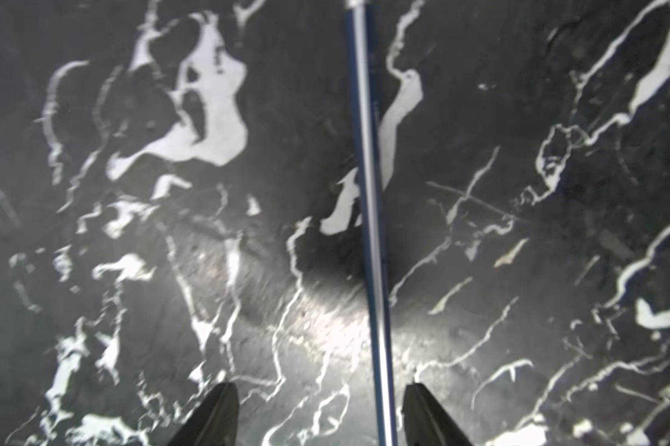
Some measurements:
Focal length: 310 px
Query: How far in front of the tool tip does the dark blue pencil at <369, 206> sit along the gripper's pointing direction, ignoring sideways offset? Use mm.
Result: Approx. 26 mm.
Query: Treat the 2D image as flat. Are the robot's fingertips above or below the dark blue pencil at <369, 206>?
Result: In the 2D image, the robot's fingertips are below the dark blue pencil at <369, 206>.
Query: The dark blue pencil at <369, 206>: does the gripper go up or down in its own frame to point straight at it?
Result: In the gripper's frame, pointing straight at the dark blue pencil at <369, 206> requires the gripper to move up.
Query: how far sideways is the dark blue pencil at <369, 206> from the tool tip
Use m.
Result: Roughly 0.015 m to the right for the dark blue pencil at <369, 206>.
